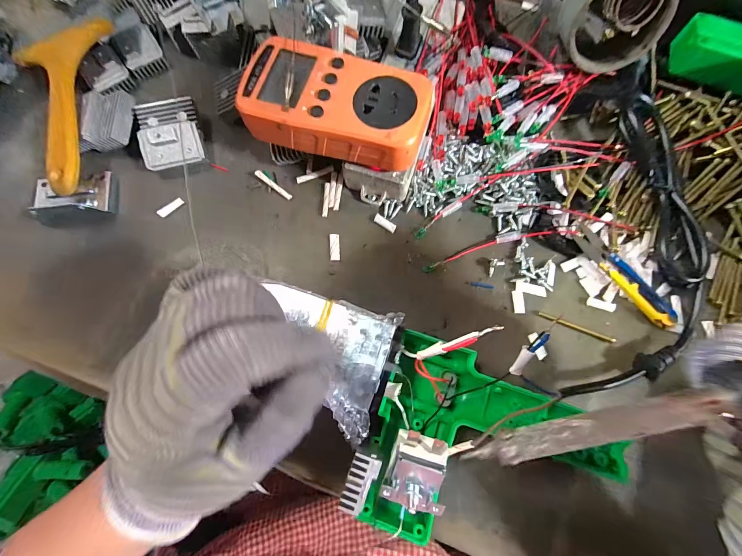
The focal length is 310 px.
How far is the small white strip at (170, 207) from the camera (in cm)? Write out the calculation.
Edge pixels: (158, 215), (183, 200)
Physical span parallel to the image plane ≈ 2.4 cm
Span in the image = √((183 - 158)² + (215 - 200)²) = 29 px
Depth = focal length × physical span / span in the image = 310 × 2.4 / 29 = 25.7 cm
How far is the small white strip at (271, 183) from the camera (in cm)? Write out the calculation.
Edge pixels: (255, 170), (291, 199)
Physical span parallel to the image plane ≈ 3.9 cm
Span in the image = √((291 - 255)² + (199 - 170)²) = 46 px
Depth = focal length × physical span / span in the image = 310 × 3.9 / 46 = 26.3 cm
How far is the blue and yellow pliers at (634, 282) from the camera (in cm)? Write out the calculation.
Edge pixels: (579, 228), (676, 325)
Physical span parallel to the image plane ≈ 10.7 cm
Span in the image = √((676 - 579)² + (325 - 228)²) = 137 px
Depth = focal length × physical span / span in the image = 310 × 10.7 / 137 = 24.2 cm
